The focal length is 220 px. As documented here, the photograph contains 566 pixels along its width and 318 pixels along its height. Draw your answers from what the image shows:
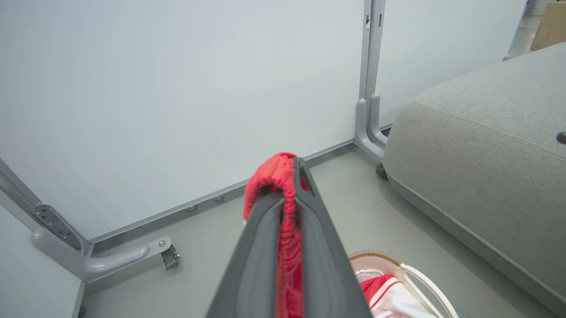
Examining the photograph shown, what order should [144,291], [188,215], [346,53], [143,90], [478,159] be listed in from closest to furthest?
[478,159], [143,90], [144,291], [346,53], [188,215]

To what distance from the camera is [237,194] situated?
2.703ft

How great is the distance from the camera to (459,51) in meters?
0.863

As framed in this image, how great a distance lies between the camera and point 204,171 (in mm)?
666

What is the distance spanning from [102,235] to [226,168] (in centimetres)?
42.8

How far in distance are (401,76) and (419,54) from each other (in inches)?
3.96

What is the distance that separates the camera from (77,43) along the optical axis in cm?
39.7

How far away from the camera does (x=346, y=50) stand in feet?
2.151

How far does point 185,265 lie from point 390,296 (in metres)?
0.536

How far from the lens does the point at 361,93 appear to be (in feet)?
2.527

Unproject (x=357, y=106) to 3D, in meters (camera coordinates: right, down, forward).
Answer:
(0.269, -0.224, 0.783)

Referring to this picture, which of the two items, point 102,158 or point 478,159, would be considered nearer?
point 478,159

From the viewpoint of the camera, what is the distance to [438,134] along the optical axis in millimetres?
458

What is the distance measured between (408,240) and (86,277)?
850mm

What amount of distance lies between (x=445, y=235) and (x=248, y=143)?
62.4cm

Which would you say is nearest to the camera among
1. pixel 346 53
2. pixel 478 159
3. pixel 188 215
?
pixel 478 159

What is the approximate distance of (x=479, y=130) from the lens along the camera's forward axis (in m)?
0.396

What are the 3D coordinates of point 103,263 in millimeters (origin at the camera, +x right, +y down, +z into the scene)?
(-466, 250, 528)

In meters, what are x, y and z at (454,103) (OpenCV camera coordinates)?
(0.366, -0.139, 0.447)

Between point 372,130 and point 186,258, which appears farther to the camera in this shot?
point 372,130

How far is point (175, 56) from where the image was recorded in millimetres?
483

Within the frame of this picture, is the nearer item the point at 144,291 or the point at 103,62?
the point at 103,62

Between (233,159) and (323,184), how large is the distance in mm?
340
